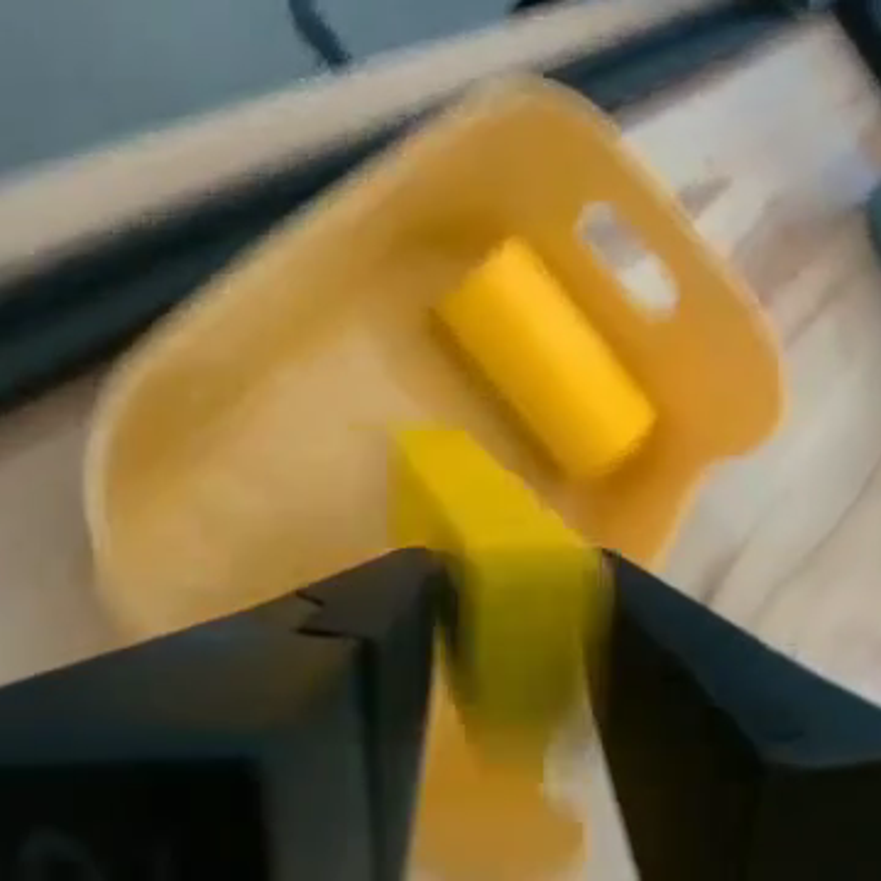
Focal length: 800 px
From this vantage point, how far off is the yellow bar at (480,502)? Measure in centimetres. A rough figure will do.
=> 11 cm
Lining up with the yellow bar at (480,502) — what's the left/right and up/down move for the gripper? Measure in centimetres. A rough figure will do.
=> Left: 0 cm; up: 1 cm
